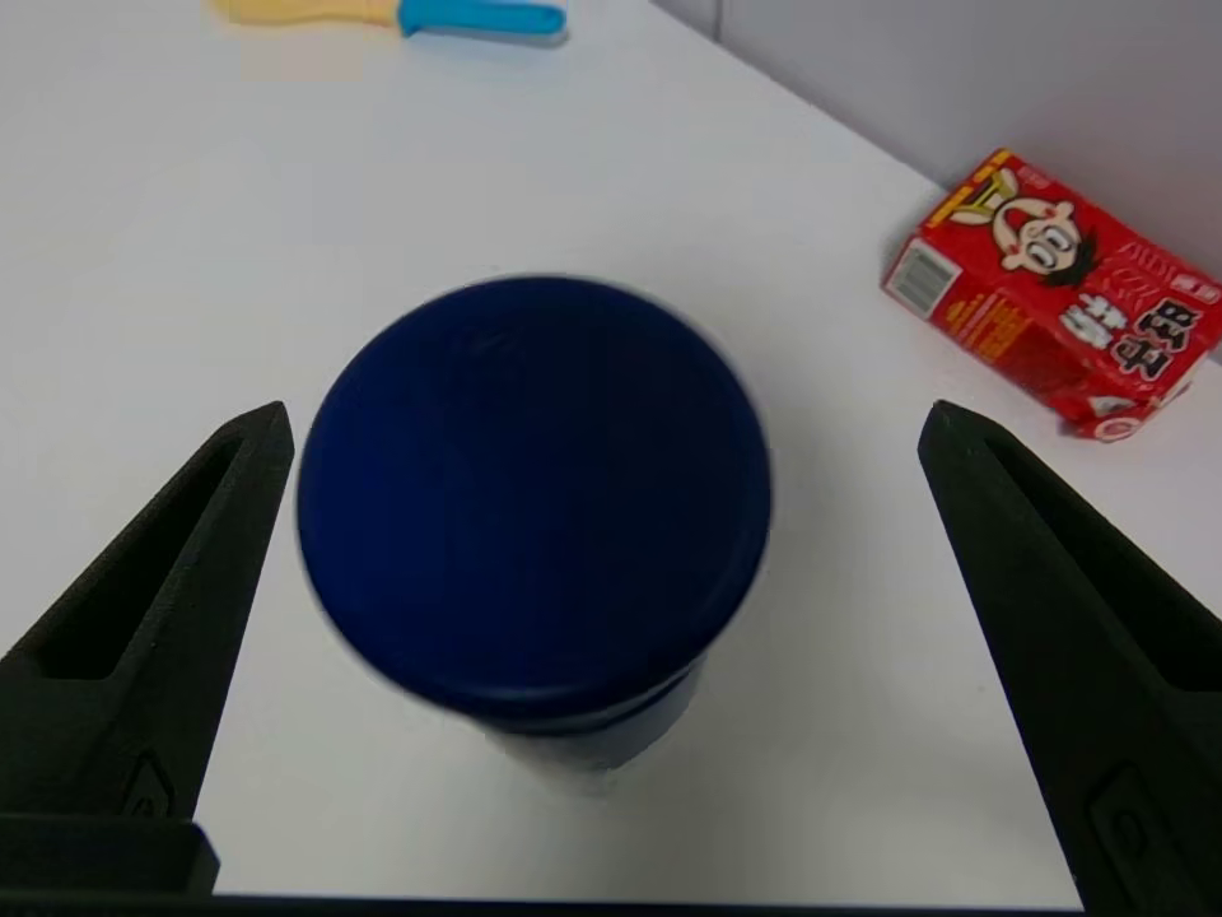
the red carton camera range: 0.263 metres.
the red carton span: 0.094 metres.
